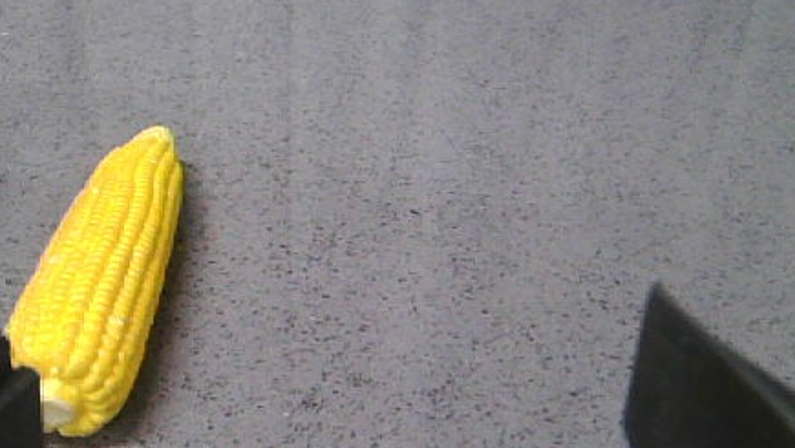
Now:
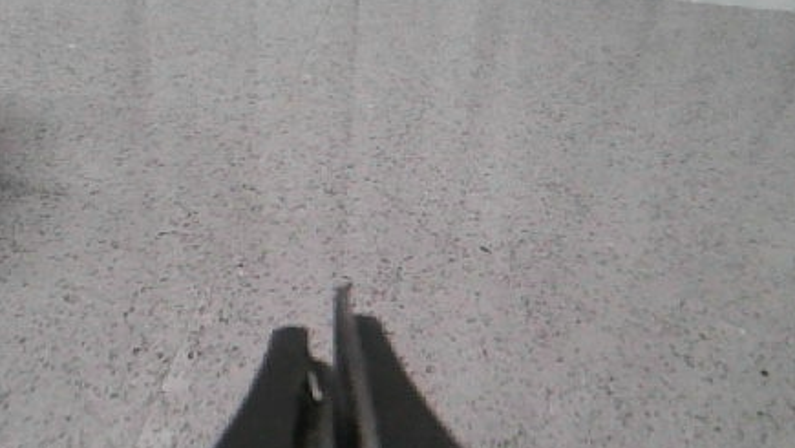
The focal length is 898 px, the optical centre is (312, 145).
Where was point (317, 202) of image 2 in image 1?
[253, 175]
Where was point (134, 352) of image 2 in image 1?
hidden
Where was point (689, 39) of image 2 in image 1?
[607, 3]
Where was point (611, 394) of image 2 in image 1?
[532, 340]
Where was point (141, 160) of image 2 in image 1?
[79, 144]
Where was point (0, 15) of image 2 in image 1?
out of view
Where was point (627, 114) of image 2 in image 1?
[549, 77]
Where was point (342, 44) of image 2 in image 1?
[275, 22]
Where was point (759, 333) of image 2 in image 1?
[668, 276]
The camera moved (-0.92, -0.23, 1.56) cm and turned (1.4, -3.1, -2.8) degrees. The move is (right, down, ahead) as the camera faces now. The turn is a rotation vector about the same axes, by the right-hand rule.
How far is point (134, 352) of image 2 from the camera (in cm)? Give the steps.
In image 1: hidden, so can't triangulate
Depth ≈ 36.9 cm
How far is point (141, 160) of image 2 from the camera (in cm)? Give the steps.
In image 1: (79, 144)
Lens distortion: small
With the camera's turn undone = (79, 144) rotated by (-1.4, 3.1, 2.8) degrees = (130, 156)
Disparity in x = 130 - 141 = -11 px
Pixels from centre = 130 - 312 = -182 px
Depth = (focal length * move right - pixels from centre * move ahead) / disparity = (898 * (-0.92) - (-182) * 1.56) / (-11) = (-826.16 - (-283.92)) / (-11) = -542.24 / (-11) = 49.3 cm
